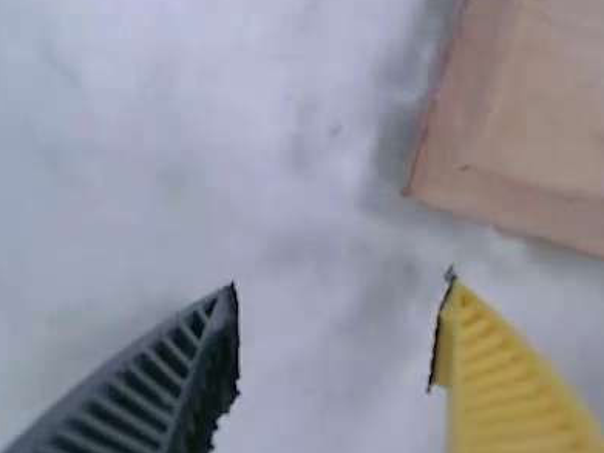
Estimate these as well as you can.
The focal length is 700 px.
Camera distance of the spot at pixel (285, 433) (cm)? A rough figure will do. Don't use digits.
Fourteen centimetres
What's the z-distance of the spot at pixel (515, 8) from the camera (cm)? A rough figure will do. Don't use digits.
Twelve centimetres
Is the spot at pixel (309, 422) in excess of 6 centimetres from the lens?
Yes
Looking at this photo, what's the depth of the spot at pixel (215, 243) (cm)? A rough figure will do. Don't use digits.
Thirteen centimetres
